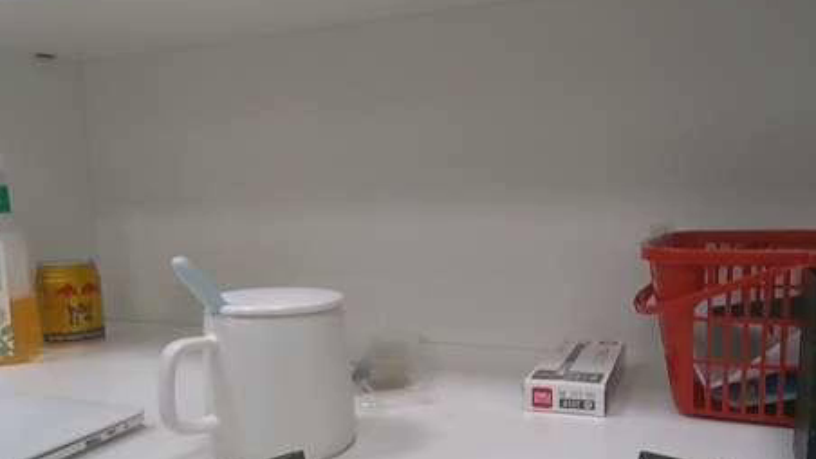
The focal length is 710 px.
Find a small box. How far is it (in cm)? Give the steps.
Position in the image: (574, 376)
Endpoints: (530, 373), (611, 380)
Size in the image = sqrt((611 - 530)**2 + (380 - 373)**2) = 81 px
Physical size ~ 5.8 cm
Depth = focal length * physical size / size in the image = 710 * 5.8 / 81 = 50.8 cm
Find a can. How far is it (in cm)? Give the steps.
Position in the image: (71, 302)
Endpoints: (66, 263), (71, 340)
Size in the image = sqrt((71 - 66)**2 + (340 - 263)**2) = 77 px
Physical size ~ 8.4 cm
Depth = focal length * physical size / size in the image = 710 * 8.4 / 77 = 77.5 cm
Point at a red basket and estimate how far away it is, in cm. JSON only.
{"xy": [737, 253], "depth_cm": 43.2}
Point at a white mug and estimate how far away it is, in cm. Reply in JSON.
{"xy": [271, 369], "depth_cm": 40.2}
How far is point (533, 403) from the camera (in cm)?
50.7
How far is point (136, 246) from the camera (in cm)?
89.2
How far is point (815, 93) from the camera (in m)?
0.562
